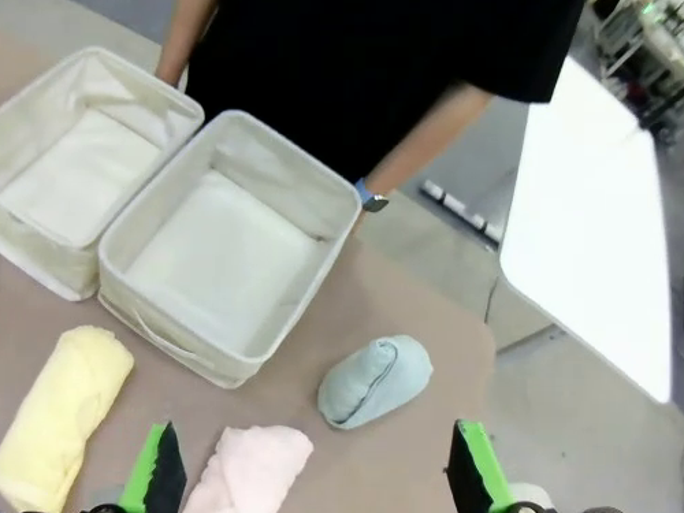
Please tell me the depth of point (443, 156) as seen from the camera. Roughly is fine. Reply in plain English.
The distance from the camera to point (443, 156) is 240 centimetres.

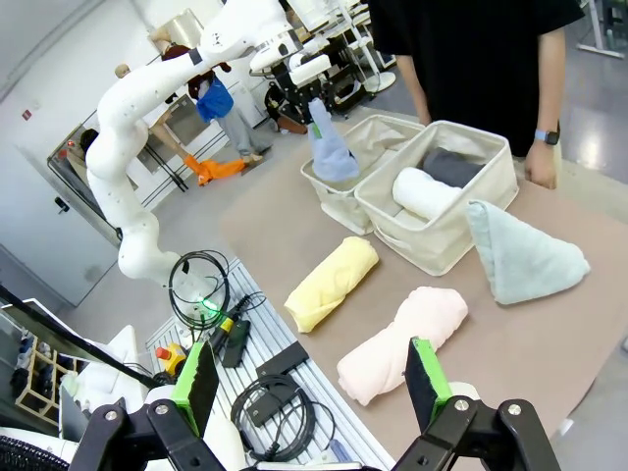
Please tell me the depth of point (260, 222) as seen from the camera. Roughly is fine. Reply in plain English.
The distance from the camera to point (260, 222) is 111 centimetres.

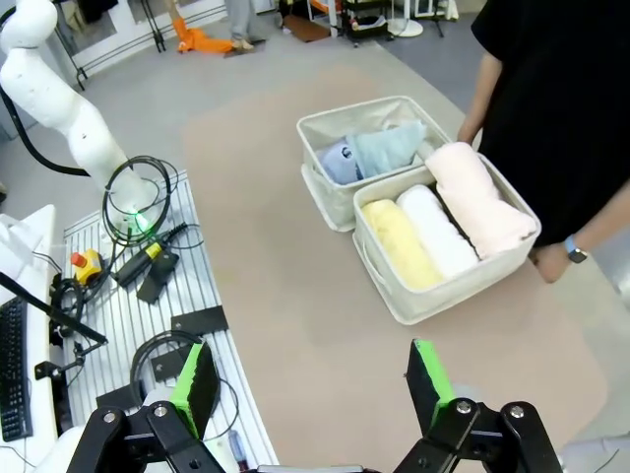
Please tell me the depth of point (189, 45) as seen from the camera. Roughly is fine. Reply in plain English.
The distance from the camera to point (189, 45) is 316 centimetres.

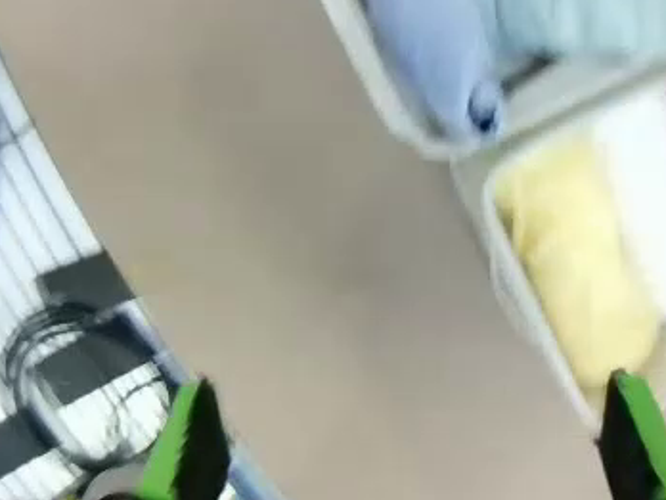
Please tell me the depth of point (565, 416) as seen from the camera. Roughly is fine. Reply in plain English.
The distance from the camera to point (565, 416) is 61 centimetres.

